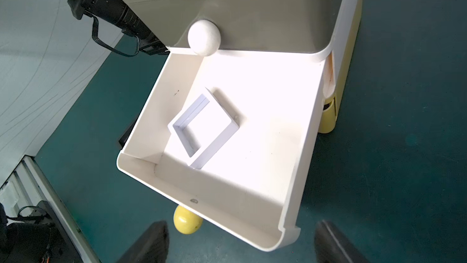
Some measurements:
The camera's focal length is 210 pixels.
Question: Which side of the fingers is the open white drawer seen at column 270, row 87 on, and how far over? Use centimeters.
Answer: right by 3.9 centimetres

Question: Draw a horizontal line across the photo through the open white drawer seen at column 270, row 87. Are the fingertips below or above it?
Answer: below

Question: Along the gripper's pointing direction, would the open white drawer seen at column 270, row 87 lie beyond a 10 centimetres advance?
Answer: yes

